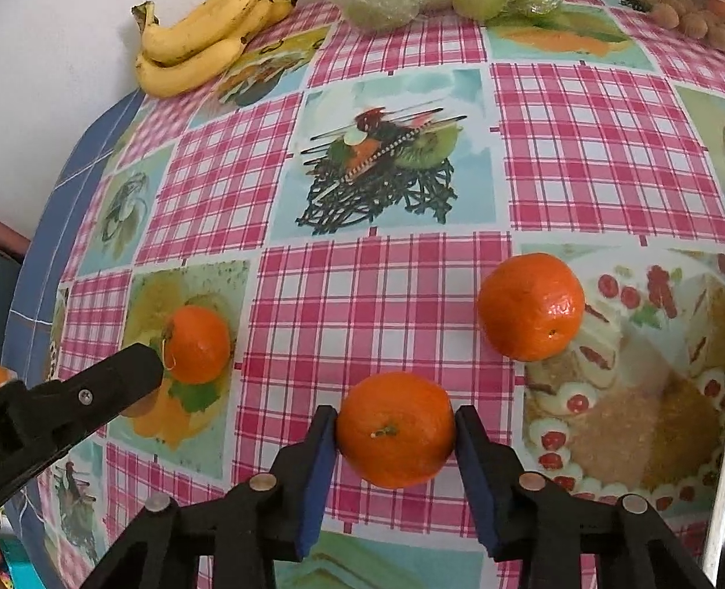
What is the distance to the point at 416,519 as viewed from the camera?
0.368 ft

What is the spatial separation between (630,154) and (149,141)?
0.392 meters

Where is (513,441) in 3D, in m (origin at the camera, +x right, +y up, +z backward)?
(0.054, -0.052, -0.111)

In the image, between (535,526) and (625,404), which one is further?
(625,404)

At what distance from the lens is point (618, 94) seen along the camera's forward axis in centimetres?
14.0

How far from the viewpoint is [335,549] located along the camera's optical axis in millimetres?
117

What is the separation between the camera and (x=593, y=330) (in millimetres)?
113

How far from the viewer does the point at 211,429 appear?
0.509 ft

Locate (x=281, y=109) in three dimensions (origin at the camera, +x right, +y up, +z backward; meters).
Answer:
(-0.057, 0.128, -0.218)

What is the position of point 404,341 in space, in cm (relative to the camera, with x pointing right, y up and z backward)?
(1.6, -1.9, -13.8)

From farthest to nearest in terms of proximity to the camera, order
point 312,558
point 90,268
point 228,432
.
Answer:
point 90,268 → point 228,432 → point 312,558

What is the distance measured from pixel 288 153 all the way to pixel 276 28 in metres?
0.230

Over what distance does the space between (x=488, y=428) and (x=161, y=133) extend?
362 millimetres

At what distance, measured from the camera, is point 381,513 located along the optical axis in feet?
0.385

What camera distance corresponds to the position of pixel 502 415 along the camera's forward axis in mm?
116

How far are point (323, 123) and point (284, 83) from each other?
0.075 meters

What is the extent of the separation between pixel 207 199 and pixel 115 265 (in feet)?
0.347

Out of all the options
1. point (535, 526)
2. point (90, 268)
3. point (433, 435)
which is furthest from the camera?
point (90, 268)

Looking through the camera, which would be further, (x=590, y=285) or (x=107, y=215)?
(x=107, y=215)

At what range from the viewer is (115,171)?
303mm

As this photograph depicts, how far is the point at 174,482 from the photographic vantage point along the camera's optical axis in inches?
6.03

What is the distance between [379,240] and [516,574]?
15.0 cm
